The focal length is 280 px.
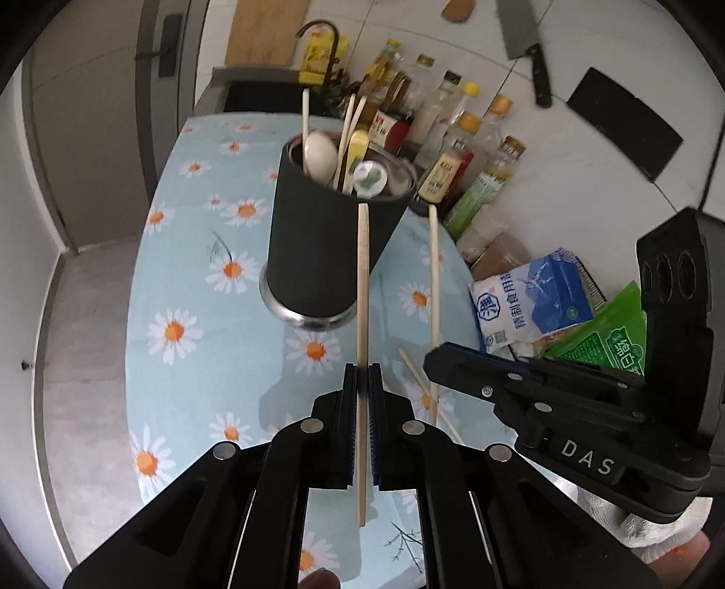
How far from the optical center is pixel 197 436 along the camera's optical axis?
0.627 ft

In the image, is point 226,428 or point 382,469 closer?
point 382,469

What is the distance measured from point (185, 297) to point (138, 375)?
0.10 metres

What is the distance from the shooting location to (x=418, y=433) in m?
0.07

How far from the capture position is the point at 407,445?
0.239 feet

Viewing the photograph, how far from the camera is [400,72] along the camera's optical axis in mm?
423

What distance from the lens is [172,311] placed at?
0.792 ft

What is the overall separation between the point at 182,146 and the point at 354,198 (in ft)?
1.57

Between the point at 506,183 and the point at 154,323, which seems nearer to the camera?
the point at 154,323

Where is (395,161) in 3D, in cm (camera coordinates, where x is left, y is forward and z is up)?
(-2.7, 22.0, 12.3)

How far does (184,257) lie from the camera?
0.914 feet

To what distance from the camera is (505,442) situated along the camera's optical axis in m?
0.28

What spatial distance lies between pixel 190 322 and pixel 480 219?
15.81 inches

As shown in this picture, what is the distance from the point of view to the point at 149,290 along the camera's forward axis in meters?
0.24

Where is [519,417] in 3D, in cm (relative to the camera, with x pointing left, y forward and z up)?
(-5.5, 8.2, -4.0)

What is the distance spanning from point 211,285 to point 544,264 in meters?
0.42

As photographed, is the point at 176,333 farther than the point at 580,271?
No
